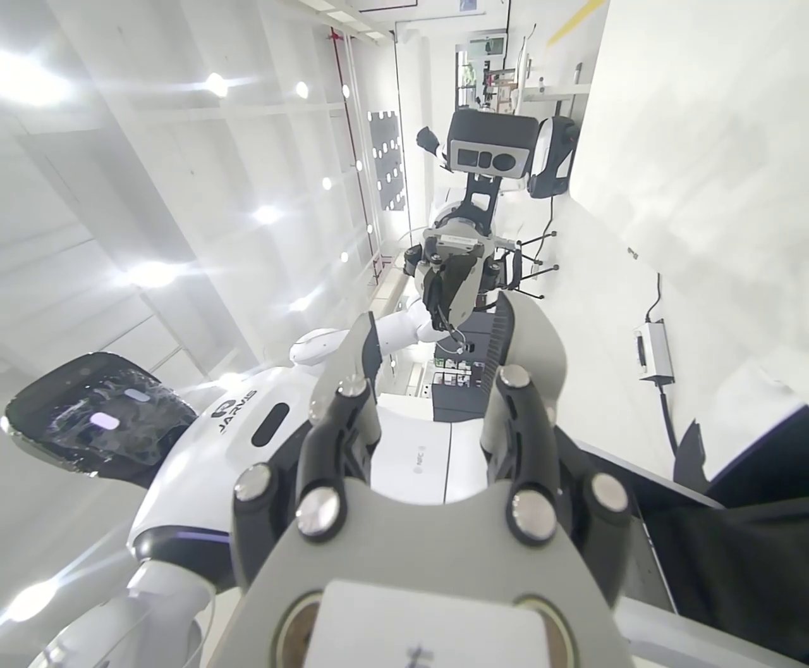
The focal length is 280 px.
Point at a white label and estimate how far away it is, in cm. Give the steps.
Position in the image: (366, 625)
Endpoints: (315, 624), (543, 624)
Apparent size = 543 - 315 = 228 px
True size: about 4.1 cm
Distance = focal length * true size / apparent size = 280 * 4.1 / 228 = 5.0 cm
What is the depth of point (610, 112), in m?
0.507
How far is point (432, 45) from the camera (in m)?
5.740
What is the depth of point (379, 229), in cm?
770.8
